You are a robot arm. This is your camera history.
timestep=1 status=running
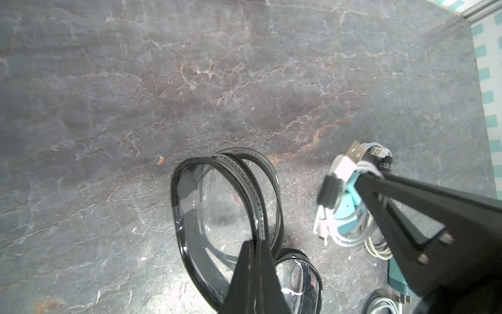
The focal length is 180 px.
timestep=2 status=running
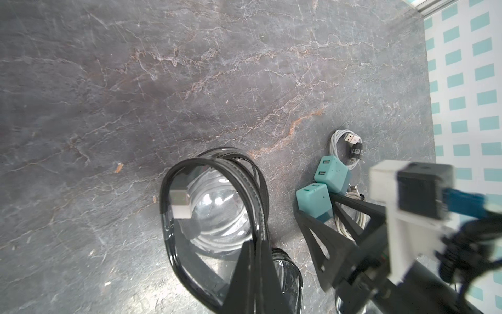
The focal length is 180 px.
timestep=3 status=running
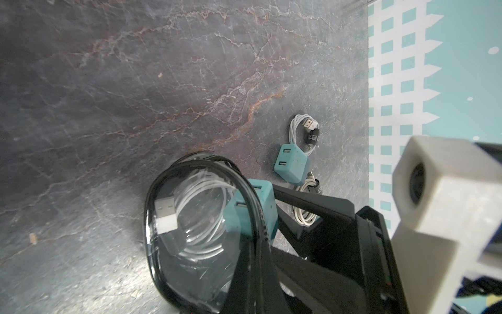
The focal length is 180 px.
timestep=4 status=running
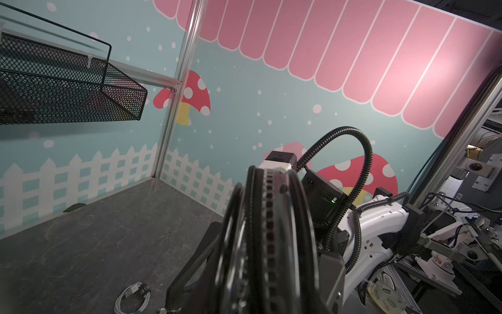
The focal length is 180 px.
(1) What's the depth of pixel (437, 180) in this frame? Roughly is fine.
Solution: 0.58 metres
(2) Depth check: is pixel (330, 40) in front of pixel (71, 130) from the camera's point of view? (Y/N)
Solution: N
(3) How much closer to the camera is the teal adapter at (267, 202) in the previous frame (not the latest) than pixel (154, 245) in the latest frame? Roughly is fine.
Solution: 0.42 metres
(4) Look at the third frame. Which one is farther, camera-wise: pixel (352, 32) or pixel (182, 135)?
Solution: pixel (352, 32)
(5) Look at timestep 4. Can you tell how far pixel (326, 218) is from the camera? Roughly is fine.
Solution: 0.23 metres
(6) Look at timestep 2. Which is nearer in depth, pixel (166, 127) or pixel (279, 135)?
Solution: pixel (166, 127)
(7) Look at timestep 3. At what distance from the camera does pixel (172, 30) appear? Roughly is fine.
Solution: 0.15 metres
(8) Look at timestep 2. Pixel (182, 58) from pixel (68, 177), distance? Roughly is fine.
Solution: 0.14 metres
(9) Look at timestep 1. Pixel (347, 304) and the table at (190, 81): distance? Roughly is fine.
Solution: 0.34 metres
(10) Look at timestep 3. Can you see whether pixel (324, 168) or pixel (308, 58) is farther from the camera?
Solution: pixel (324, 168)
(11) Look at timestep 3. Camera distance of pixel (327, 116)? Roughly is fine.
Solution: 0.35 metres
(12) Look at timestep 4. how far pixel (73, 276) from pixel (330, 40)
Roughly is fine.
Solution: 0.95 metres
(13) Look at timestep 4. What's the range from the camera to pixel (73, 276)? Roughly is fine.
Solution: 0.40 metres
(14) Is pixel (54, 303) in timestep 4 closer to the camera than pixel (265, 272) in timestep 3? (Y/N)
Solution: N
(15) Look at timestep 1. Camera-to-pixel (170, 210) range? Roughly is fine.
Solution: 0.18 metres
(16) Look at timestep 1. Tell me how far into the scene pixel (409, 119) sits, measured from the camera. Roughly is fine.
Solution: 0.33 metres
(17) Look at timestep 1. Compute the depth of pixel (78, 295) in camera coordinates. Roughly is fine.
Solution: 0.15 metres
